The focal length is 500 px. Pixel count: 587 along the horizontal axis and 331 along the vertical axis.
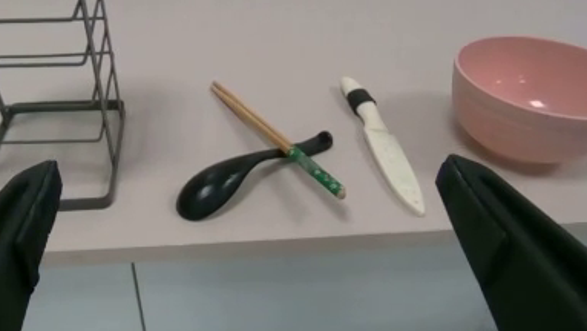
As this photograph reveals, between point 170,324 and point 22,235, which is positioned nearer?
point 22,235

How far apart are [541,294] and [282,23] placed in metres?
0.643

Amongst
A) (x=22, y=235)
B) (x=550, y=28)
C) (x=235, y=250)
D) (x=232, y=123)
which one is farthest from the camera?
(x=550, y=28)

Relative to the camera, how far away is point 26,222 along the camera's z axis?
9.9cm

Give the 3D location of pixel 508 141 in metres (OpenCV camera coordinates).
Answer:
(0.173, -0.018, 0.447)

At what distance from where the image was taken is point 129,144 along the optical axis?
0.456m

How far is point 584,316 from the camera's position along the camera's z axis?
0.086 m

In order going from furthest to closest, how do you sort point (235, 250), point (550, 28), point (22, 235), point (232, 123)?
point (550, 28), point (232, 123), point (235, 250), point (22, 235)

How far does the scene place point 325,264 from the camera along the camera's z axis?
41.7cm

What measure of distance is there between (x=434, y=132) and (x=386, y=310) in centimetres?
17.6

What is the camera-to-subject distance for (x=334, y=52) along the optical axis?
2.101 ft

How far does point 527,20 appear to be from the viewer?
76.8cm

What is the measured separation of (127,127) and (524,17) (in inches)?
23.00

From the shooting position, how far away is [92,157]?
431 mm

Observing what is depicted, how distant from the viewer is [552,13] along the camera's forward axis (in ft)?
2.611

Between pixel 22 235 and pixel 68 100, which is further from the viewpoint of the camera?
pixel 68 100

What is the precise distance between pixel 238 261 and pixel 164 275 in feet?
0.199

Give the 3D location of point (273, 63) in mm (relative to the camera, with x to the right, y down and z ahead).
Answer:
(-27, -119, 607)

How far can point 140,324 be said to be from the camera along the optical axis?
43.0cm

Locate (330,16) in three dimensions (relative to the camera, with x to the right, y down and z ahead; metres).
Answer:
(0.046, -0.206, 0.734)

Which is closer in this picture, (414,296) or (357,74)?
(414,296)

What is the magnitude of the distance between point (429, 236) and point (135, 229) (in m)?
0.227

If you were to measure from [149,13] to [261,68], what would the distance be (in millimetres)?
222
